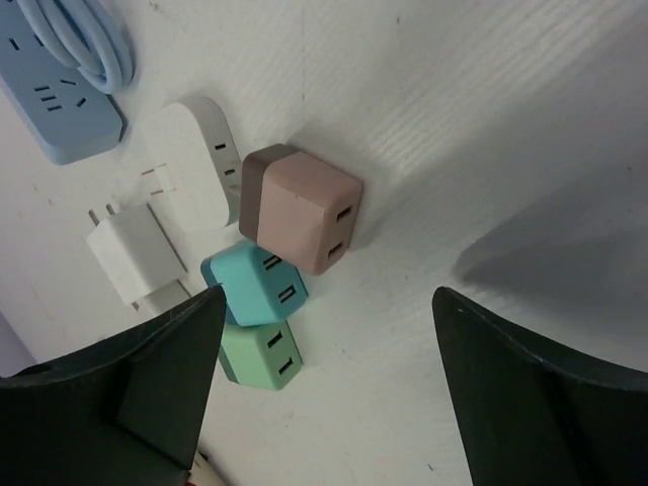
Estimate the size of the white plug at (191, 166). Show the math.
Real size ≈ 6.3 cm
Opposite edges: (169, 104), (213, 228)
Apparent size = √((213 - 169)² + (228 - 104)²) = 132 px
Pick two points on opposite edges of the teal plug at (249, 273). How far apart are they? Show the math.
Real size ≈ 4.2 cm
Opposite edges: (236, 245), (274, 322)
Apparent size = √((274 - 236)² + (322 - 245)²) = 86 px
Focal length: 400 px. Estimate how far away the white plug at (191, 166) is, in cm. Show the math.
Depth = focal length · real size / apparent size = 400 · 6.3 / 132 = 19.1 cm
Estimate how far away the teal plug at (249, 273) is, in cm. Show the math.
Depth = focal length · real size / apparent size = 400 · 4.2 / 86 = 19.5 cm
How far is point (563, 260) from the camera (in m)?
0.129
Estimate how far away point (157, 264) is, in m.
0.259
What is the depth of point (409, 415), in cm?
21.3
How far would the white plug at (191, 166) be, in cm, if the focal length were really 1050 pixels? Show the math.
Depth = focal length · real size / apparent size = 1050 · 6.3 / 132 = 50.1 cm
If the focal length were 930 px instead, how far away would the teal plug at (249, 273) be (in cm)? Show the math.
Depth = focal length · real size / apparent size = 930 · 4.2 / 86 = 45.4 cm
